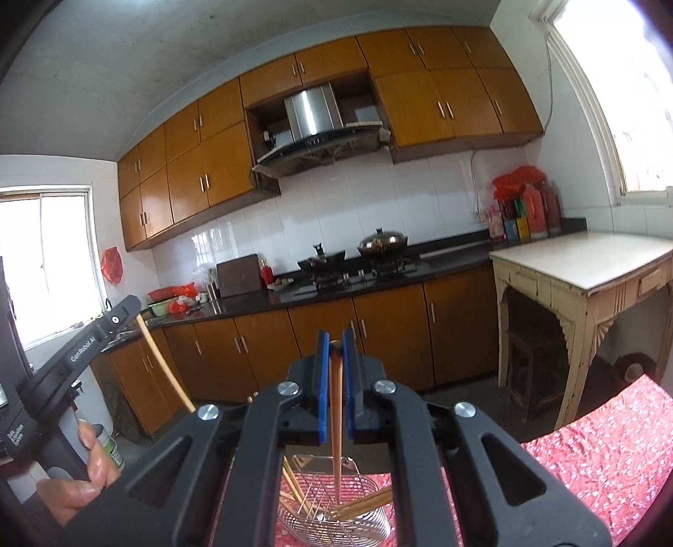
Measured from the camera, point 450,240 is 1.7 metres away.
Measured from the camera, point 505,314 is 1.1 metres away.
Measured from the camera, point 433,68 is 1.2 metres away.
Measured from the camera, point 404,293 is 1.3 metres away.
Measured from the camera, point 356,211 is 1.8 metres away.
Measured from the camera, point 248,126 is 1.5 metres away.
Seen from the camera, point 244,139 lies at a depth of 1.5 metres.
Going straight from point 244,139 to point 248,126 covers 0.1 metres.
